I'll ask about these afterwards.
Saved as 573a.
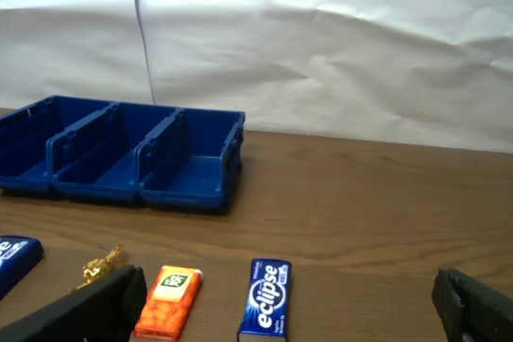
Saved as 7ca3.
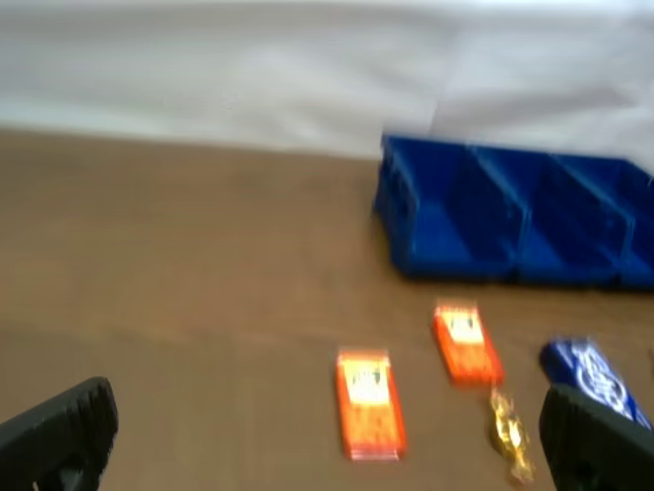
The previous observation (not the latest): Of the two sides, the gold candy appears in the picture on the left.
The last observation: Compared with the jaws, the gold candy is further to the right in the image.
